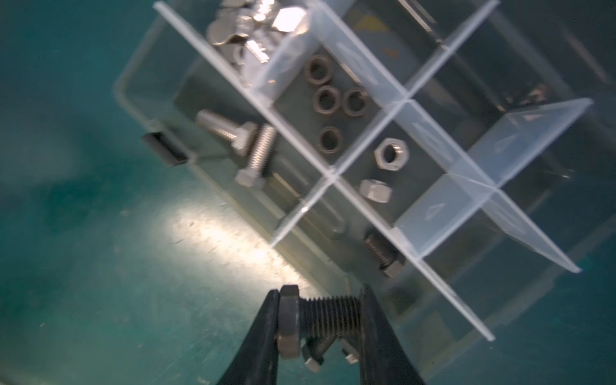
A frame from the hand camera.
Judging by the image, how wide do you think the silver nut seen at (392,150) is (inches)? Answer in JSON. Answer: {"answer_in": 1.0}
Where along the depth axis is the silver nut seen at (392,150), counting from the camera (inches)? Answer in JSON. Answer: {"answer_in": 6.9}
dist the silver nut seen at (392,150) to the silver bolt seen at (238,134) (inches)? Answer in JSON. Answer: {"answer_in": 4.9}
